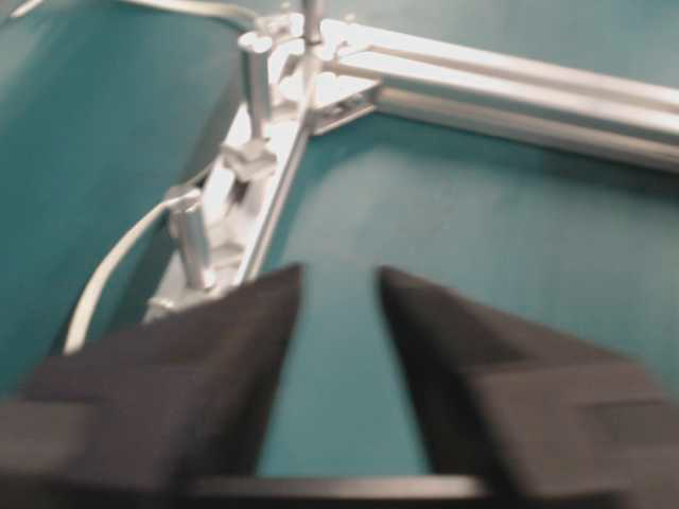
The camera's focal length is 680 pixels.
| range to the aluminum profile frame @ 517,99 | 33 cm. |
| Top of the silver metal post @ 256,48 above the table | 8 cm. |
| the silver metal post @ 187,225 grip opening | 1 cm. |
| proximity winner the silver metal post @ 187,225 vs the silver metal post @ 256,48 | The silver metal post @ 187,225. |
